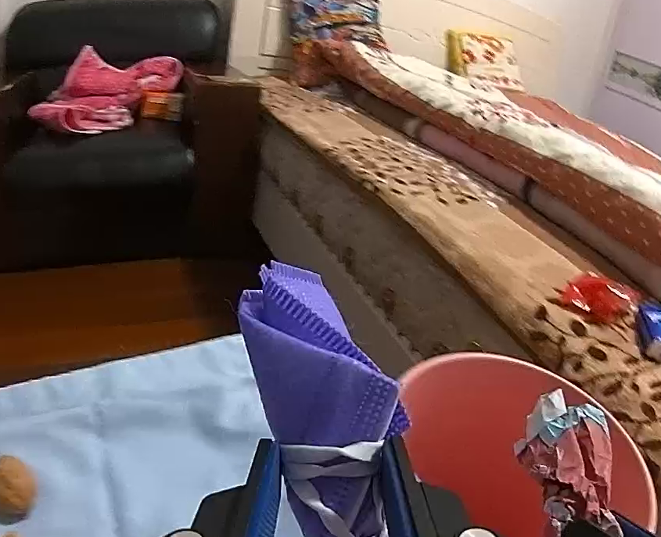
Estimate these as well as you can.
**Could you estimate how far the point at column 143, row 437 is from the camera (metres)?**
The point at column 143, row 437 sits about 0.291 m away.

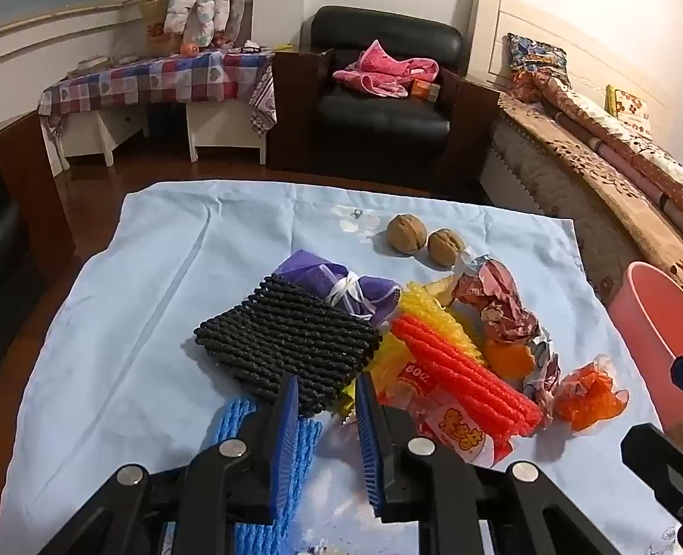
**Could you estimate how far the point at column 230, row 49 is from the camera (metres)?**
The point at column 230, row 49 sits about 1.266 m away.

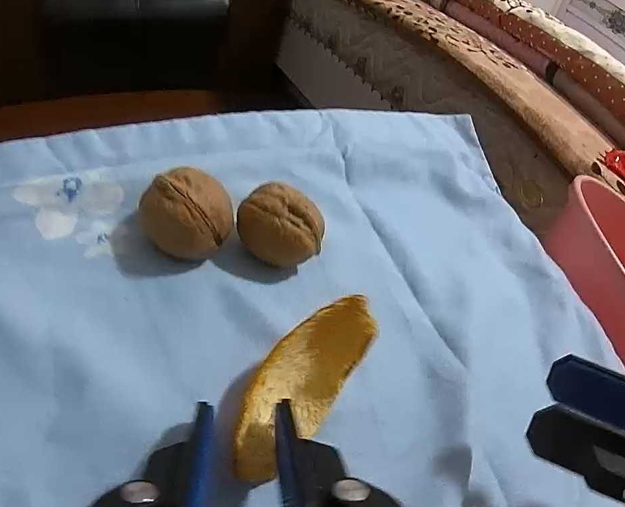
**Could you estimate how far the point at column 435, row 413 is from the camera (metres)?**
The point at column 435, row 413 sits about 0.155 m away.

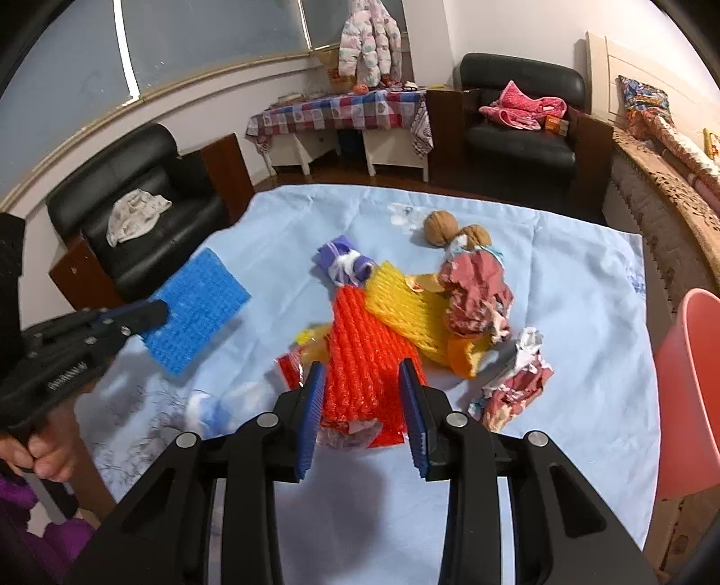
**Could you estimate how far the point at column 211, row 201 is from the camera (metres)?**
The point at column 211, row 201 sits about 0.941 m away.

